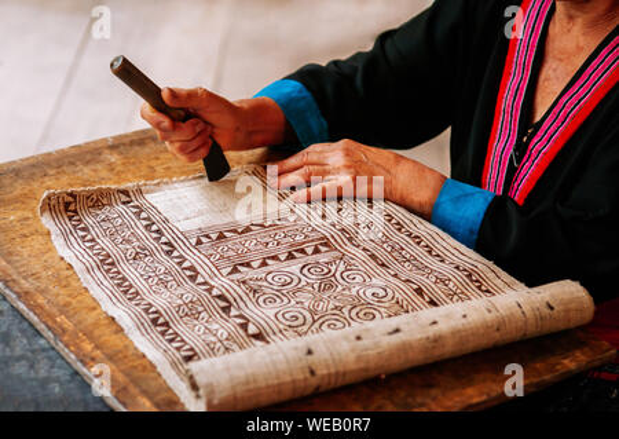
- est. distance the wooden stamp tool near (176, 114) to the beige woven fabric near (288, 286): 0.3 meters
- the beige woven fabric depth (from camera): 1.2 meters
